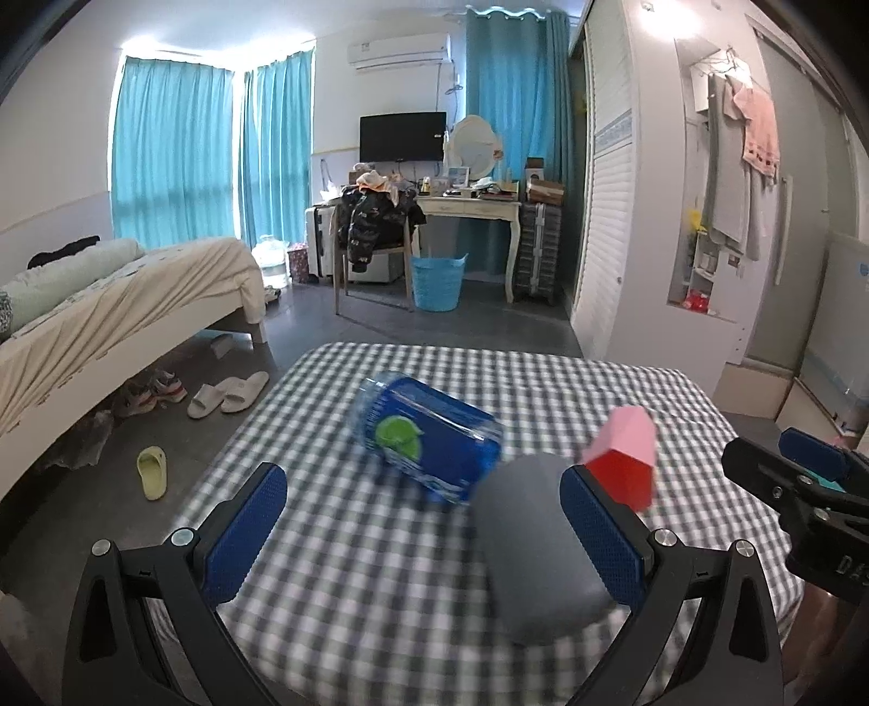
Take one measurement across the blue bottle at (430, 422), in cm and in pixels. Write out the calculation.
Real span ≈ 6.5 cm
Edges: (397, 468), (450, 396)
Span in pixels = √((450 - 397)² + (468 - 396)²) = 89 px
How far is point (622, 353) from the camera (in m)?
1.10
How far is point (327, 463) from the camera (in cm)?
26.8
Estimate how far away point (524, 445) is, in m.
0.29
